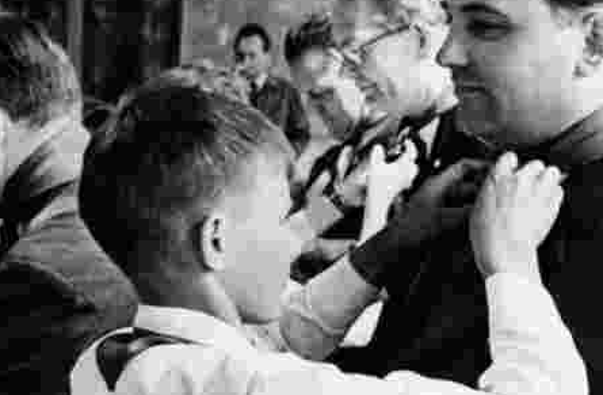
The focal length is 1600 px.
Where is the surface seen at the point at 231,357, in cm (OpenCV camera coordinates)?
(-8, 17, 171)

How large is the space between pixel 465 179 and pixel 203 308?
478 millimetres

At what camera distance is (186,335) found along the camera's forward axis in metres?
1.81

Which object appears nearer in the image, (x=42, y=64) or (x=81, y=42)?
(x=42, y=64)

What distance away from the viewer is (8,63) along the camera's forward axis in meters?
2.83

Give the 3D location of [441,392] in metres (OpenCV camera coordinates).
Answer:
(0.14, 0.20, 1.64)

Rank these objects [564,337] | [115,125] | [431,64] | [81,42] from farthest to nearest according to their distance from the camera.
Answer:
[81,42]
[431,64]
[115,125]
[564,337]

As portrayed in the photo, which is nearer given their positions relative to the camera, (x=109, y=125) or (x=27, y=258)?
(x=109, y=125)

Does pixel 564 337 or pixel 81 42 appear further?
pixel 81 42

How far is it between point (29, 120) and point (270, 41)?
6.78 m

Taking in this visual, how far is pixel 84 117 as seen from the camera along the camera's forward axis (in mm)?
9604

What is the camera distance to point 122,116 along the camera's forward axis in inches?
79.2

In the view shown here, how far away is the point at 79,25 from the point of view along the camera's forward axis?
991cm

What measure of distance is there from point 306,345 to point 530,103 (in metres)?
0.57

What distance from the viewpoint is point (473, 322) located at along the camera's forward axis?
187 centimetres

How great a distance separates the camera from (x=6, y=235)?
9.48 ft

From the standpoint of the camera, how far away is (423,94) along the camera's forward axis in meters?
3.56

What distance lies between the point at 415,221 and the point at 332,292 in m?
0.19

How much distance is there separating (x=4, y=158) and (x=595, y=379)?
1.41 metres

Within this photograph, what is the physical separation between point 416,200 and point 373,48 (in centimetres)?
139

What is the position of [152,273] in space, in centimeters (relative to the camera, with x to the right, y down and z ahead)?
(-17, 9, 187)

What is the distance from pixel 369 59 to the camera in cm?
354

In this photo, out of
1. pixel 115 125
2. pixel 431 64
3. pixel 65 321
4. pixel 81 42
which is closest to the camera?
pixel 115 125
